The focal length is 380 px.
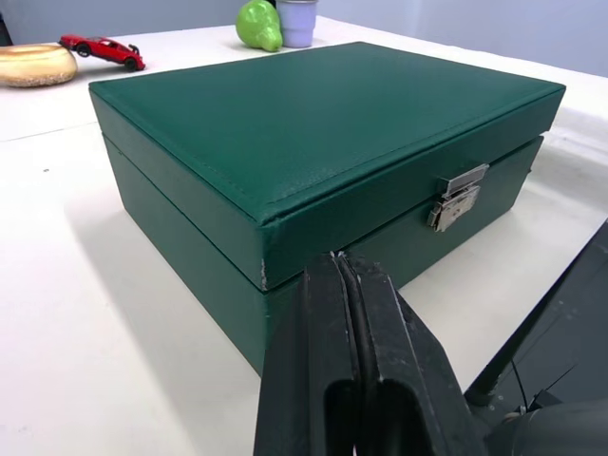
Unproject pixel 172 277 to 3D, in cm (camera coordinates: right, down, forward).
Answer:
(-7.0, 2.7, 19.9)

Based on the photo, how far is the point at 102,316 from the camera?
0.176 metres

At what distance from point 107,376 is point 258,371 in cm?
6.2

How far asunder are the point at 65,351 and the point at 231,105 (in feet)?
0.442

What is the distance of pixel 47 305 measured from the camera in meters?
0.180

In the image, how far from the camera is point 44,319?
17.4cm

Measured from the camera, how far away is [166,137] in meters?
0.152

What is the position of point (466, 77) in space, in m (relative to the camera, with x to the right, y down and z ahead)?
(0.102, -0.094, 0.234)

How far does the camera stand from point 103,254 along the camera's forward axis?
210 mm

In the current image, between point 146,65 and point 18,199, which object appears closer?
point 18,199

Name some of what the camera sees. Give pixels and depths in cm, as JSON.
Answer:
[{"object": "metal clasp", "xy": [455, 196], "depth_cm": 18.1}]

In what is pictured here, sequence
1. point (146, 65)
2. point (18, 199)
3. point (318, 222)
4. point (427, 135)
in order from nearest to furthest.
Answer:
point (318, 222) < point (427, 135) < point (18, 199) < point (146, 65)

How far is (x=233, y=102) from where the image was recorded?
0.635ft

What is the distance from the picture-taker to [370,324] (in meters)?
0.064

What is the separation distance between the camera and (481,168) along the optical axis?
18.6cm

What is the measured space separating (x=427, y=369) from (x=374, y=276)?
0.021 metres

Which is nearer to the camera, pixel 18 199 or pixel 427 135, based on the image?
pixel 427 135

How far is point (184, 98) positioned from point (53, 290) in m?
0.118
